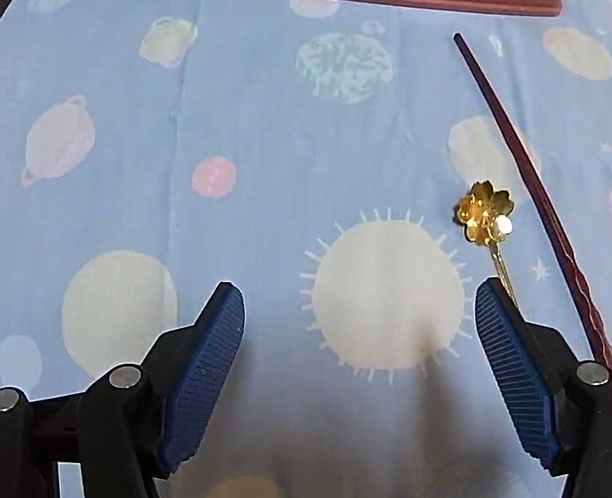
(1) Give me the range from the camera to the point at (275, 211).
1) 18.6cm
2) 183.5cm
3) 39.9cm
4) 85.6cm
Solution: 1
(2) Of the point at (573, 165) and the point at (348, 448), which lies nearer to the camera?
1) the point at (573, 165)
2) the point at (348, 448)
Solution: 2
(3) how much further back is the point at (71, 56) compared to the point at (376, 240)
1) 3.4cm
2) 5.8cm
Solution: 1
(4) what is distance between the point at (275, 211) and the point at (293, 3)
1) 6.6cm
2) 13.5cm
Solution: 2
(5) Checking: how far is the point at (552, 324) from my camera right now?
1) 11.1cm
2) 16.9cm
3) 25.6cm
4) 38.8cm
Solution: 2
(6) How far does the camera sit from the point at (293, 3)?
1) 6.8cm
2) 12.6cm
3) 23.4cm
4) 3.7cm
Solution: 3
